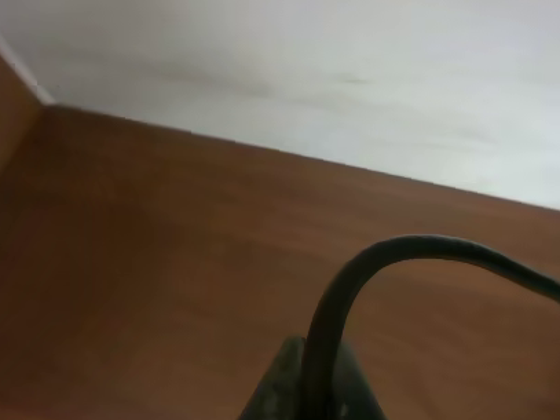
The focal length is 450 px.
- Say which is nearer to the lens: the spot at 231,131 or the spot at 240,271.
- The spot at 240,271 is closer.
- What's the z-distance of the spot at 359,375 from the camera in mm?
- Estimated at 74 millimetres.
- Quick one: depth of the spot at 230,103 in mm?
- Its depth is about 636 millimetres.
